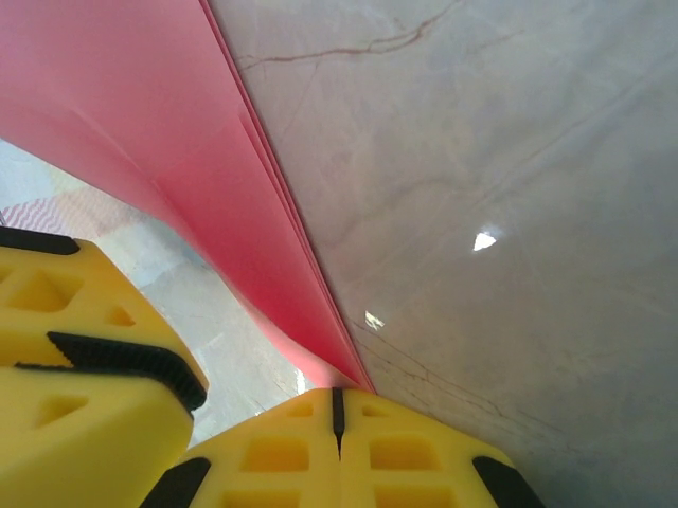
further back: the spot at (559, 481) or the spot at (211, 102) = spot at (211, 102)
the spot at (117, 330) camera depth (cm) = 7
the spot at (35, 52) rearward offset from the spot at (110, 346) (cm) = 4
the spot at (375, 327) range from camera (cm) = 8
the spot at (117, 330) to the spot at (375, 327) straight line (cm) = 4
the spot at (211, 102) to the spot at (467, 455) dist (cm) = 8
the spot at (467, 455) z distance from camera (cm) = 6
